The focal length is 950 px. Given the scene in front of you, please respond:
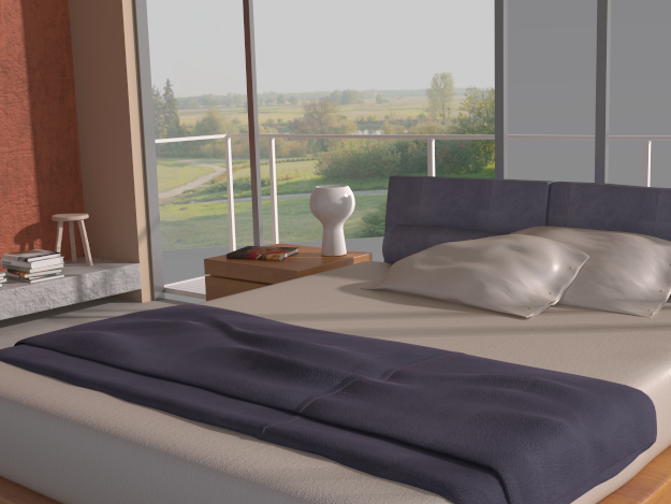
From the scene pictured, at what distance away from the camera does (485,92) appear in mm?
24172

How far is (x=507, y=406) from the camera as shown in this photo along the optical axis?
2310mm

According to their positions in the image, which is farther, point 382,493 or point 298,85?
point 298,85

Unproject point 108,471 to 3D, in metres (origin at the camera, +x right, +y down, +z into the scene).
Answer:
(-0.55, 0.53, 2.30)

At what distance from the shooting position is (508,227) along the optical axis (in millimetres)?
4138

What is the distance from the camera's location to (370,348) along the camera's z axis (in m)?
2.89

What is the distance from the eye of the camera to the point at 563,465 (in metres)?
2.13

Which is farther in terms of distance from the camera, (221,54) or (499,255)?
(221,54)

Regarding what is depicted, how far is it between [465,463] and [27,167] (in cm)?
498

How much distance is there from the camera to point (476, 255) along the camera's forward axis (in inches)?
143

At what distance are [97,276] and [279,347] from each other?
355cm

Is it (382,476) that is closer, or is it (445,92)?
(382,476)

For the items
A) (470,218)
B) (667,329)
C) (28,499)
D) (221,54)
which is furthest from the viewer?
(221,54)

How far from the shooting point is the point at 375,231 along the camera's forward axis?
24.2m

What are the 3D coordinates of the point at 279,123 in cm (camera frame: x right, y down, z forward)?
(-137, -316, 2331)

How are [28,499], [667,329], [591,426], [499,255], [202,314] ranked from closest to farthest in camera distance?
1. [591,426]
2. [28,499]
3. [667,329]
4. [202,314]
5. [499,255]

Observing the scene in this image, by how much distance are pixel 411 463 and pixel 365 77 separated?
22.1 m

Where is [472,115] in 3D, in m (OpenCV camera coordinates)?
(3.48, -3.46, 24.20)

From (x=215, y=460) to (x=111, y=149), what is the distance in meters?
4.59

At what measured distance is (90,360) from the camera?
2901mm

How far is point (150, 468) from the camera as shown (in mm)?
2201

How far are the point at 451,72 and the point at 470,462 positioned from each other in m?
22.6

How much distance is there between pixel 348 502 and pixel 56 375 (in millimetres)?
1218
